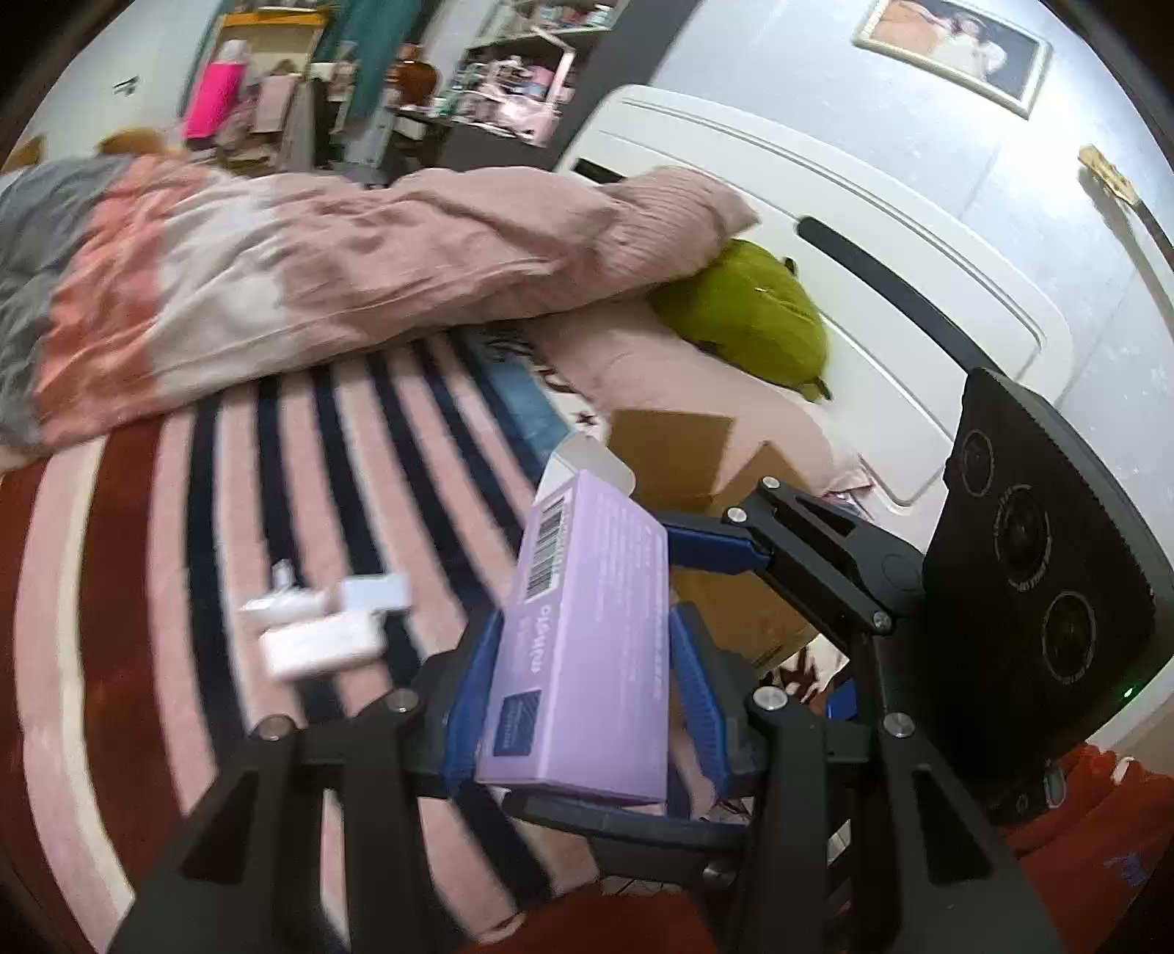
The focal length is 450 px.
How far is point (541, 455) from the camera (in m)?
0.51
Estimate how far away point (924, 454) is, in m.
0.63
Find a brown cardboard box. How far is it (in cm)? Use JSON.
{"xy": [676, 456], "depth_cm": 34.3}
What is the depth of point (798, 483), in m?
0.33
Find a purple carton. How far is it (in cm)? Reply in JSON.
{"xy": [588, 646], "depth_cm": 9.5}
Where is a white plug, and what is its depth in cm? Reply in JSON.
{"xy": [283, 602], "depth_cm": 24.6}
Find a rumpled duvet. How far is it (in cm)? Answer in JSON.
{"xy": [309, 272], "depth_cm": 36.7}
